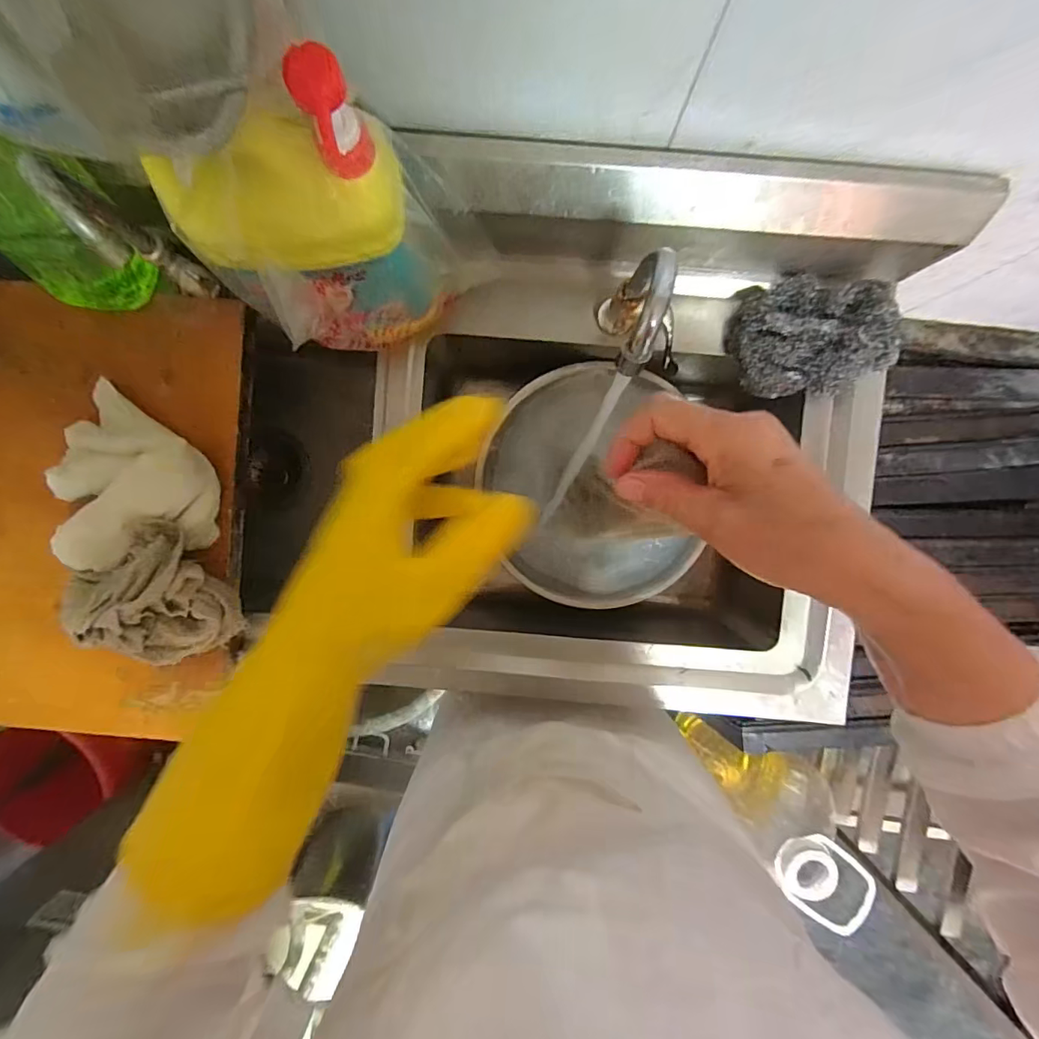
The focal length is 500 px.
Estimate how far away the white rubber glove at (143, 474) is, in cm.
47.0
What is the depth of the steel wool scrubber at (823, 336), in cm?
49.0
